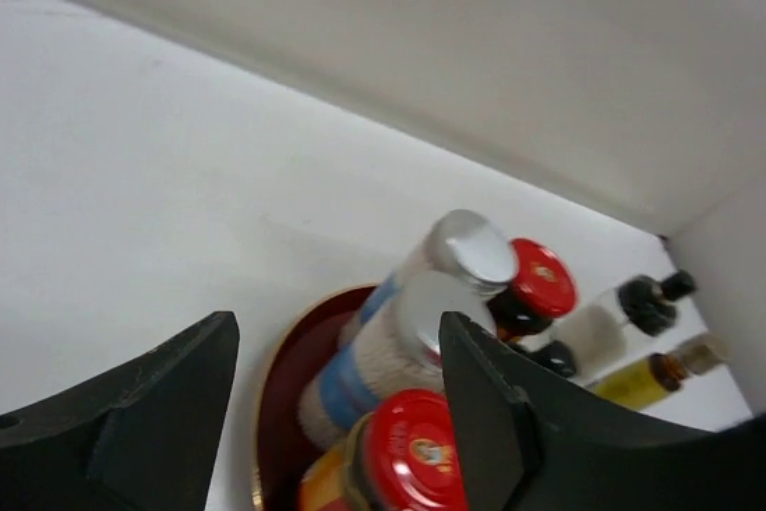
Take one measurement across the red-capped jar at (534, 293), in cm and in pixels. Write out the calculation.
Actual size ≈ 6.9 cm
Endpoints: (519, 336), (551, 251)
Size in the image = √((551 - 519)² + (336 - 251)²) = 91 px
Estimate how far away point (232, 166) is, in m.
0.501
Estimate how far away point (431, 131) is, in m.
0.716
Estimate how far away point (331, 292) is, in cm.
47.0
